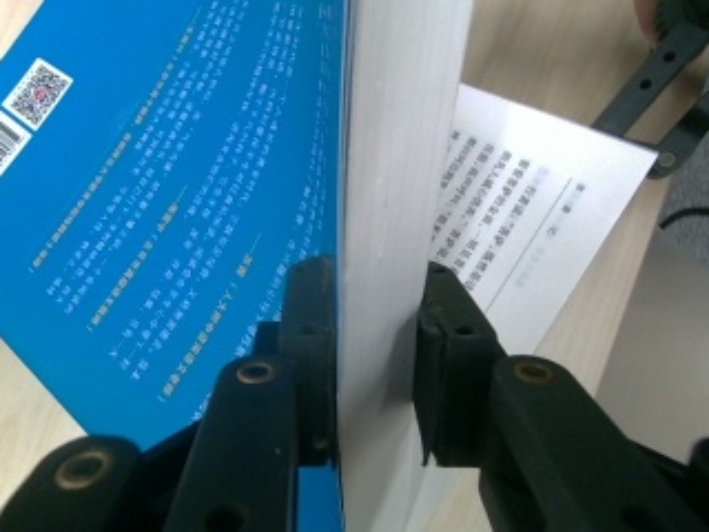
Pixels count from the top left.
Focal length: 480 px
**Question:** Of the blue cover at x=149, y=187 and the printed page at x=523, y=200, which sits deeper in the scene?
**Answer:** The blue cover

**Question:** What's the depth of the white page block at x=397, y=145 in this frame?
**Answer:** Approximately 0.074 m

**Question:** Q: distance between the printed page at x=523, y=200 and the blue cover at x=149, y=187?
**Answer:** Approximately 0.147 m

**Question:** Distance between point x=386, y=145 and the white page block at x=397, y=145 please
**Answer:** Approximately 0.002 m

**Question:** Could you estimate how far point x=180, y=404 is from the camera?
**Answer:** Approximately 0.183 m

